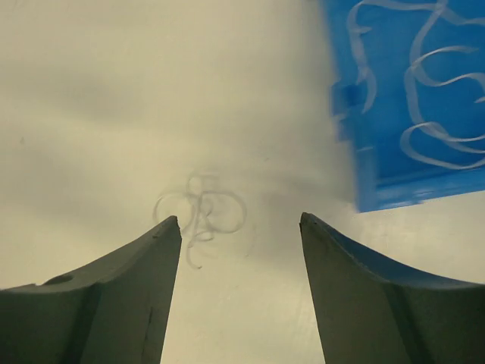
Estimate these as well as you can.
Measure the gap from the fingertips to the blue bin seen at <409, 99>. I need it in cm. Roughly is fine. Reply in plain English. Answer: Roughly 19 cm.
